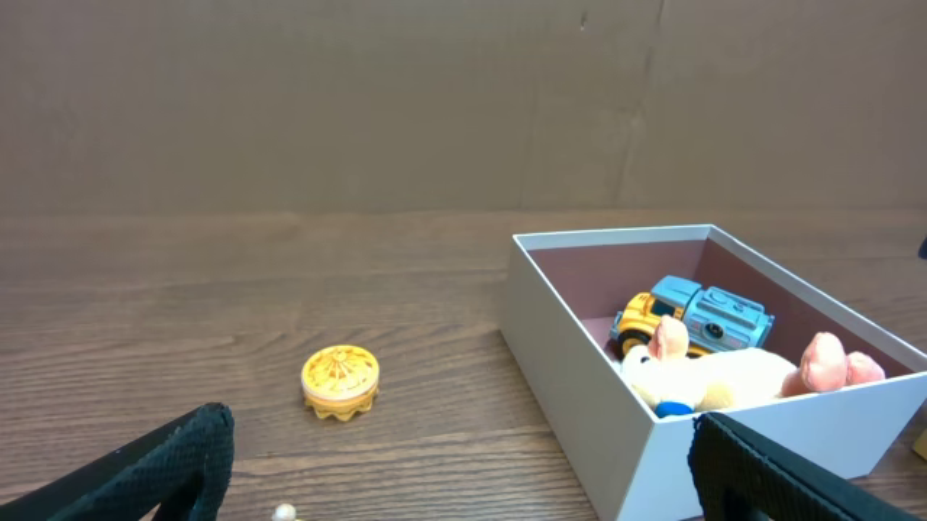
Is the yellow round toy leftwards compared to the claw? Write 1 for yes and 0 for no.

1

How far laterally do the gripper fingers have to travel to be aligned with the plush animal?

17.3 cm right

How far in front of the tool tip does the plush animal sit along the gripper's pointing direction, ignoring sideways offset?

about 15.6 cm

